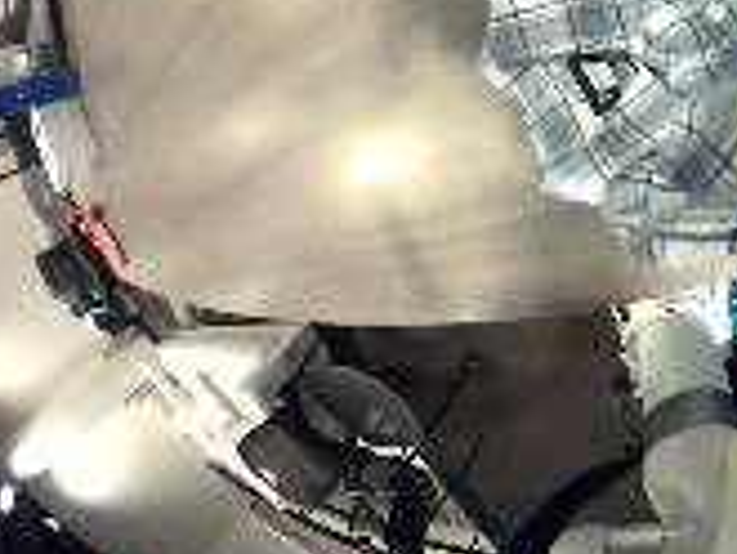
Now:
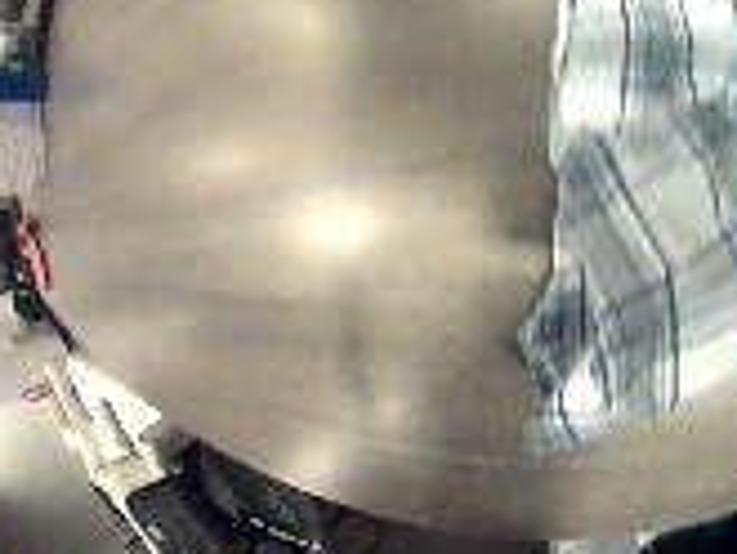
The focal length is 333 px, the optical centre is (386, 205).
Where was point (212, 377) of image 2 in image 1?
[285, 239]
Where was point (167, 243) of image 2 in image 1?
[225, 134]
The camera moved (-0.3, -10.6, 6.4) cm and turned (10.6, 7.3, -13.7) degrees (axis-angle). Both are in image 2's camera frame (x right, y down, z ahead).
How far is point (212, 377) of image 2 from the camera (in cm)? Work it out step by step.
In image 1: (285, 239)
Lens distortion: too large to triangulate
Estimated depth ≈ 30.6 cm
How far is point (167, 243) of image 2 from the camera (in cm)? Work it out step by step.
In image 1: (225, 134)
Lens distortion: too large to triangulate
Estimated depth ≈ 29.9 cm
